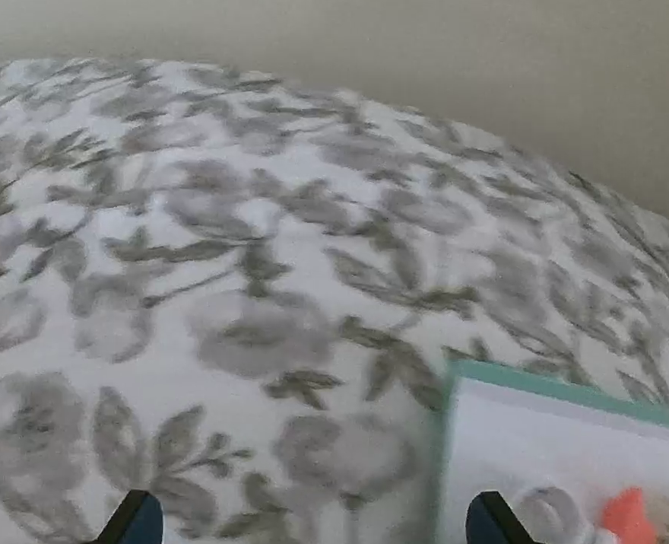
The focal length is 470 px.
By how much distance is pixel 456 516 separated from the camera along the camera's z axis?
0.195 m

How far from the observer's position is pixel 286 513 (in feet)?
0.610

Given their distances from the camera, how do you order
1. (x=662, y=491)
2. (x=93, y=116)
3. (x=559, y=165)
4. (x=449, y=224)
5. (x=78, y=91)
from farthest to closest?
1. (x=559, y=165)
2. (x=78, y=91)
3. (x=93, y=116)
4. (x=449, y=224)
5. (x=662, y=491)

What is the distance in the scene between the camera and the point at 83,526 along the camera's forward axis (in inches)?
6.38

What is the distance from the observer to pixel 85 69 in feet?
1.380

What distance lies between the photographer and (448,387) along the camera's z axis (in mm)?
216

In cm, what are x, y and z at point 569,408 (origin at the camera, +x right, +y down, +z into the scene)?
(13.5, 7.1, 23.4)

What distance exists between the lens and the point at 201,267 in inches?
10.49

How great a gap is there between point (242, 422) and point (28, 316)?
14.2cm

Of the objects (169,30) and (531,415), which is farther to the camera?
(169,30)

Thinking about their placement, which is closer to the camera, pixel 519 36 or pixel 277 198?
pixel 277 198

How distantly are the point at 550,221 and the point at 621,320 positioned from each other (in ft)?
0.333

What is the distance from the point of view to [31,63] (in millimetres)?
433

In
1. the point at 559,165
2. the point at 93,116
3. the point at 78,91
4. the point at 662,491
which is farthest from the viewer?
the point at 559,165

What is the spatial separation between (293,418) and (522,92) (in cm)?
40.3

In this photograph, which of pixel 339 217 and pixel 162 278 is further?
pixel 339 217

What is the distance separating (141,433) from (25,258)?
14.7 cm

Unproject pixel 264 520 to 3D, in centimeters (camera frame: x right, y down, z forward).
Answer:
(-3.0, 10.8, 18.2)

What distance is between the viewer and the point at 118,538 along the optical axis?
6.9 cm

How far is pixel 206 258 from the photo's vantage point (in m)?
0.272

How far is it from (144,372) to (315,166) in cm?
19.9

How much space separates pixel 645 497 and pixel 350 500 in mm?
190

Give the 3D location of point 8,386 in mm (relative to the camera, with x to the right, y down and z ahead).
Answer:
(-171, 51, 197)
